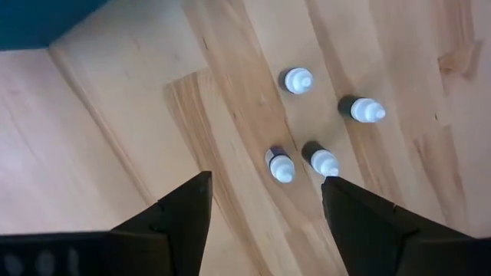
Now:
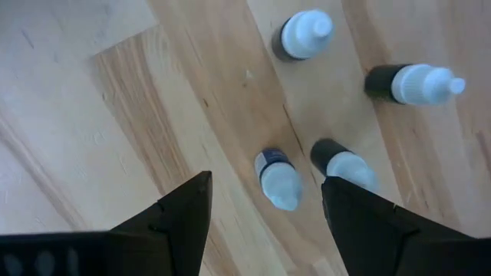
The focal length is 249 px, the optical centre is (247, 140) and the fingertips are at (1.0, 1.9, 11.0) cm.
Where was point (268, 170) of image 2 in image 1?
[274, 160]
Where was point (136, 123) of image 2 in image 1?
[190, 129]
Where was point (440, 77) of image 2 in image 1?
[373, 108]
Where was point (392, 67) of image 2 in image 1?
[352, 98]
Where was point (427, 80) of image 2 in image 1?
[367, 110]
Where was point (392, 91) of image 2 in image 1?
[351, 114]
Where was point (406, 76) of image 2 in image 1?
[357, 105]
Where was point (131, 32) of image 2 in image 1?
[191, 70]
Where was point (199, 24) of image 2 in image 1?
[233, 67]
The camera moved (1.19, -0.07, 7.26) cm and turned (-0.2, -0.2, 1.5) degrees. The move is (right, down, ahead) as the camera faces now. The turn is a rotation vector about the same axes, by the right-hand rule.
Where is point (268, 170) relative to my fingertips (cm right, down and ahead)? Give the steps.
In image 1: (274, 160)
Lens distortion: small
With the camera's turn undone = (274, 160) rotated by (0.2, 0.2, -1.5) degrees = (275, 158)
Disparity in y = 158 - 170 = -12 px
Pixels from centre = 158 - 140 = 18 px
Depth = (focal length × move down - pixels from centre × move ahead) / disparity = (249 × (-0.07) - 18 × 7.26) / (-12) = (-17.43 - 130.68) / (-12) = -148.11 / (-12) = 12.3 cm
Right of the camera = (x - centre x) × depth / focal length = (268 - 247) × 12.3 / 249 = 1.0 cm
Down from the camera = (y - centre y) × depth / focal length = (170 - 140) × 12.3 / 249 = 1.5 cm
From the fingertips = (right, down, depth) - fingertips = (1.0, 1.5, 12.3) - (1.0, 1.9, 11.0) = (0.0, -0.4, 1.3) cm
Would closing now pinch that exact spot? maybe
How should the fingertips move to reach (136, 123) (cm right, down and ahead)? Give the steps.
In image 1: (190, 129)
Lens distortion: small
With the camera's turn undone = (190, 129) rotated by (0.2, 0.2, -1.5) degrees = (191, 130)
Disparity in x = 191 - 136 = 55 px
Pixels from centre = 191 - 247 = -56 px
Depth = (focal length × move right - pixels from centre × move ahead) / disparity = (249 × 1.19 - (-56) × 7.26) / 55 = (296.31 - (-406.56)) / 55 = 702.87 / 55 = 12.8 cm
Right of the camera = (x - centre x) × depth / focal length = (136 - 247) × 12.8 / 249 = -5.7 cm
Down from the camera = (y - centre y) × depth / focal length = (123 - 140) × 12.8 / 249 = -0.9 cm
From the fingertips = (right, down, depth) - fingertips = (-5.7, -0.9, 12.8) - (1.0, 1.9, 11.0) = (-6.7, -2.8, 1.8) cm
Would closing now pinch that exact spot? no
